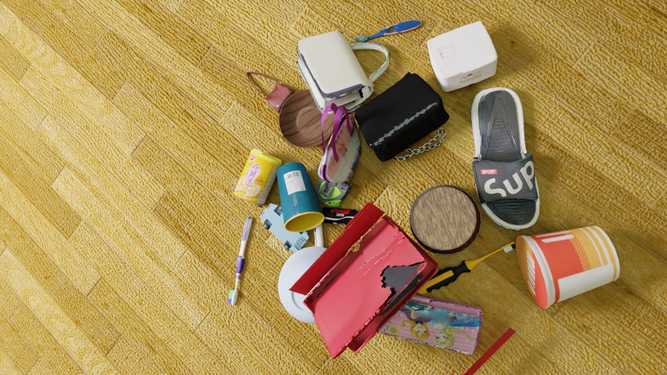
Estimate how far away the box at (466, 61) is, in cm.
90.0
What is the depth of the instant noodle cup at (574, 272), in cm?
79.7
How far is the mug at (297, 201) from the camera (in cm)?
92.9
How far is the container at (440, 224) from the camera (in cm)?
82.2
